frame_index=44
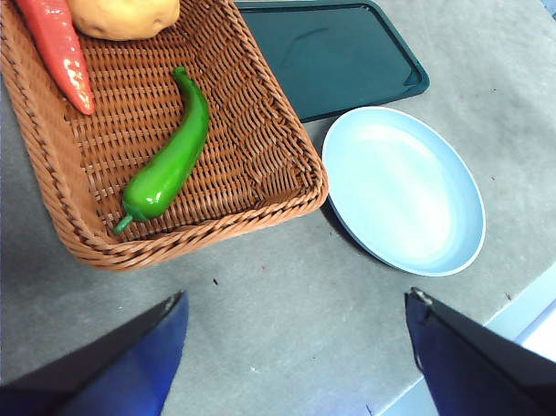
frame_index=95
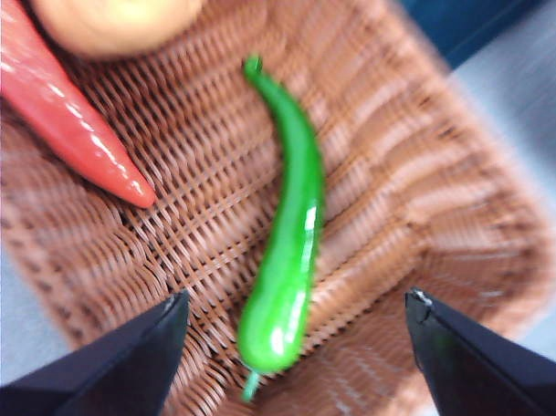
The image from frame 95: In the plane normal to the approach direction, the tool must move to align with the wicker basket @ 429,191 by 2.7 in right and 0.4 in up.
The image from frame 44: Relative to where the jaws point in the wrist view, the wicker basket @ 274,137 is 0.5 in up.
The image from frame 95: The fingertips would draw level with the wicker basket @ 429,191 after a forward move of 3.7 in.
